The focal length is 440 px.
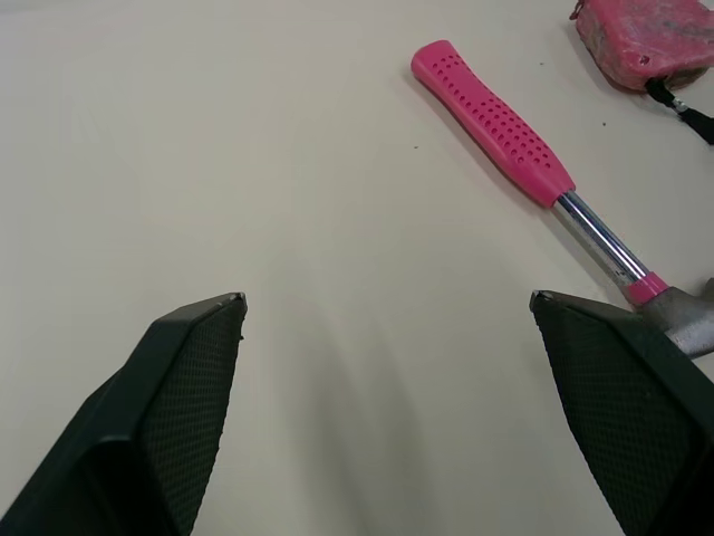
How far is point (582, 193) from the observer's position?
0.639 feet

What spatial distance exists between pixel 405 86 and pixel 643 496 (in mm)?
204

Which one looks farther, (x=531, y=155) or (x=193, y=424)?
(x=531, y=155)

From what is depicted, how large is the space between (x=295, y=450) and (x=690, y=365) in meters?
0.12

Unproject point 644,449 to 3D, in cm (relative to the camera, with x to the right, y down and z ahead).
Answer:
(4.3, 2.7, 6.3)

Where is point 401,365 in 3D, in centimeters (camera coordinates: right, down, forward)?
(1.7, 3.5, 15.6)

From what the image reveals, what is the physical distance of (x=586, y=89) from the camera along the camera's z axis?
21.6 centimetres

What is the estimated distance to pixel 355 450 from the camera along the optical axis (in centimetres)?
14.4

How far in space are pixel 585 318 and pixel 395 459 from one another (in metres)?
0.09

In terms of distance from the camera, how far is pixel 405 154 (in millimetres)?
203

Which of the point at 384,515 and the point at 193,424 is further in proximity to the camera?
the point at 384,515

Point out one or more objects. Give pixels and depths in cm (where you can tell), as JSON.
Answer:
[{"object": "hammer", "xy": [524, 156], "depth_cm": 19.2}, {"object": "tabletop", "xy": [279, 223]}, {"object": "tape measure", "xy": [647, 40], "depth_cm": 21.7}]

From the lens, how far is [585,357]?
0.08 m

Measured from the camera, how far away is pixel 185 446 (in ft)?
0.22

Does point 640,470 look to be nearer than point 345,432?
Yes

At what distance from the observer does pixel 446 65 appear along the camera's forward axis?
22.1cm

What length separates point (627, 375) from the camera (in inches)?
2.65
